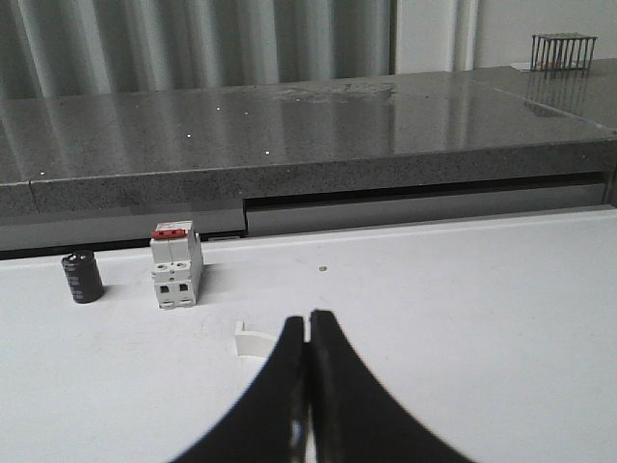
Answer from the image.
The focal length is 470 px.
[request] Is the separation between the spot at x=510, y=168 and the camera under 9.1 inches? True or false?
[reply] false
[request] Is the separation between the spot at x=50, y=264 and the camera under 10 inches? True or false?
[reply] false
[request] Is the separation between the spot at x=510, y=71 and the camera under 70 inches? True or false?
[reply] true
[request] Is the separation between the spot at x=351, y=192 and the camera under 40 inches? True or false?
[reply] true
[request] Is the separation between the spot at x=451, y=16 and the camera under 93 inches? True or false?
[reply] true
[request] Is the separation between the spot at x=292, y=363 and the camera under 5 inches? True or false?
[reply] true
